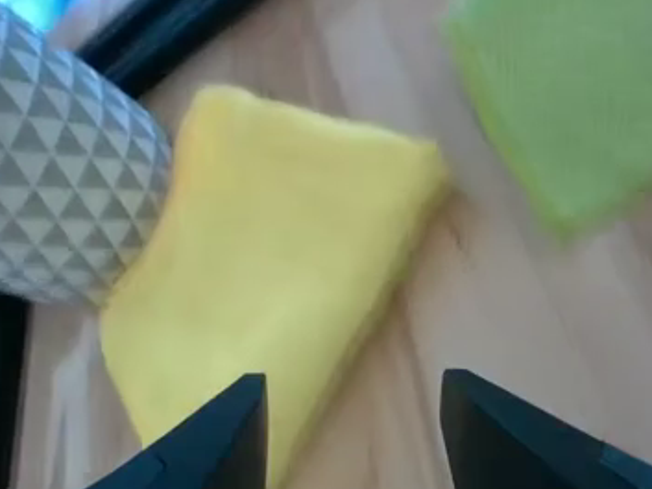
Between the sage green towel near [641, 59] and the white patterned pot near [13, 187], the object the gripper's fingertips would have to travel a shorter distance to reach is the sage green towel.
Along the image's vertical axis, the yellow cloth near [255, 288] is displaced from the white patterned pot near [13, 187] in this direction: down.
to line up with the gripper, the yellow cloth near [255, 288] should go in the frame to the right.
